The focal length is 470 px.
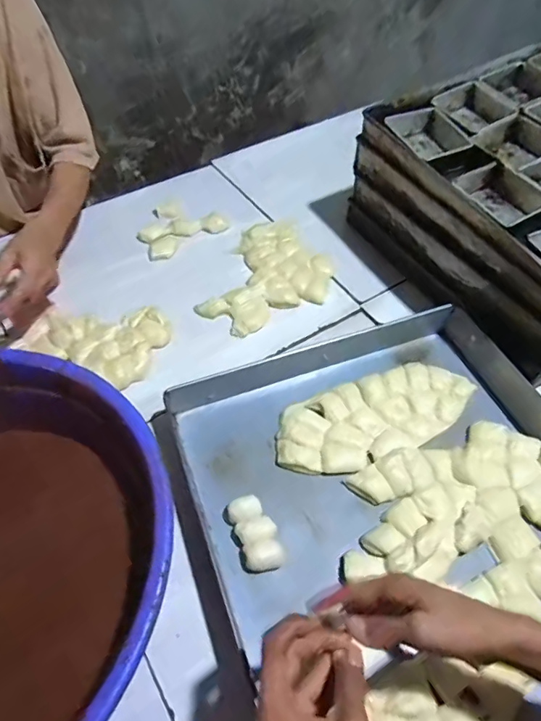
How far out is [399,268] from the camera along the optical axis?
79.7 centimetres

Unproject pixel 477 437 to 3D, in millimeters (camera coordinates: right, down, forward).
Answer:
(268, 100, 612)

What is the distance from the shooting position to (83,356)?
0.679m

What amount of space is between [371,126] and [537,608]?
2.245 ft

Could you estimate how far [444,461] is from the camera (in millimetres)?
594

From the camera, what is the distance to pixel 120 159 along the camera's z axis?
125.3cm

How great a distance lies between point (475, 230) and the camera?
0.645m

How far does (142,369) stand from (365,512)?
359mm

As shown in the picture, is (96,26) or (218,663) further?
(96,26)

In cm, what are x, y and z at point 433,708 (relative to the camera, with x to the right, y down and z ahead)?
(15.0, 32.0, 43.4)

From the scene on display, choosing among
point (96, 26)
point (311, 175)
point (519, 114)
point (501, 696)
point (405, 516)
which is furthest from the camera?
point (96, 26)

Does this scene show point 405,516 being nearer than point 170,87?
Yes

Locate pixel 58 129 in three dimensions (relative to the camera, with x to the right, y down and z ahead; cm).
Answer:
(-35.2, -38.4, 78.4)

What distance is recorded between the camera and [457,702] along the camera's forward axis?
440 millimetres

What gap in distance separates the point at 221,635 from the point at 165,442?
0.233 meters

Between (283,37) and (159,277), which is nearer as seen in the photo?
(159,277)

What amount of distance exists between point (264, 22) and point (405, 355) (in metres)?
1.062

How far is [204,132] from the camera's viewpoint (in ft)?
4.427

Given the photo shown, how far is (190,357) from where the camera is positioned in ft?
2.299

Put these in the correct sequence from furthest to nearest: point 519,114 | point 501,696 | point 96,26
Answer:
point 96,26 → point 519,114 → point 501,696

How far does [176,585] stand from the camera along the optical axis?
51.2 centimetres

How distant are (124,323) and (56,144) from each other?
13.27 inches

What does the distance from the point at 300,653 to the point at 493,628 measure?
146 millimetres
